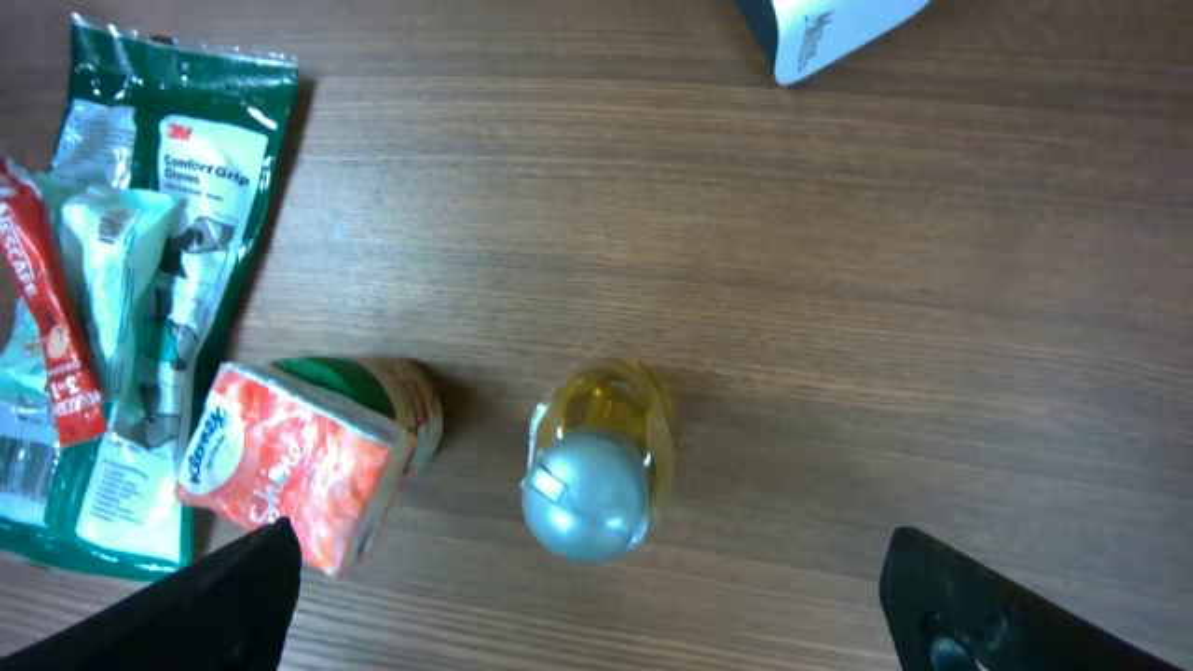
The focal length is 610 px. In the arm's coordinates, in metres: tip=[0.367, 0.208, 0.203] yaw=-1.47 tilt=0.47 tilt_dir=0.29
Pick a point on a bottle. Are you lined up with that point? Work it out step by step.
Bottle: at (603, 425)
Going straight down, the gripper lands at: (611, 488)
Error right in the picture ≈ -0.004 m
Error up in the picture ≈ 0.012 m
Picture right, in the arm's axes = (cos(yaw), sin(yaw)) = (cos(-1.47), sin(-1.47)) = (0.101, -0.995)
Picture up, in the arm's axes = (-sin(yaw), cos(yaw)) = (0.995, 0.101)
Move = error right × picture right + error up × picture up = -0.004 × (0.101, -0.995) + 0.012 × (0.995, 0.101) = (0.012, 0.005) m
Target = tip + move = (0.367, 0.208) + (0.012, 0.005) = (0.379, 0.213) m
Distance to move = √(0.012² + 0.005²) = 0.013 m
Lined up (within 0.02 m)? 0.013 < 0.02, so yes
